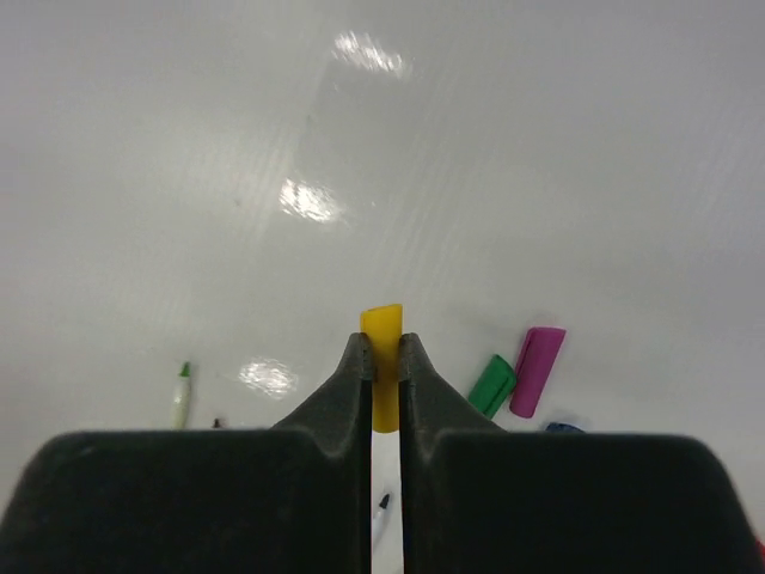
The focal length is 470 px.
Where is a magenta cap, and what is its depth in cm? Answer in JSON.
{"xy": [543, 341], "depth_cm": 19.8}
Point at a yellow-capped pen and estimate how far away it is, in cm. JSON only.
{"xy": [380, 322], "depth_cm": 14.2}
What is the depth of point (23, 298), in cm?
23.3
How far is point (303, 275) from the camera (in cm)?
21.6
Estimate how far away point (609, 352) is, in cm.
20.4
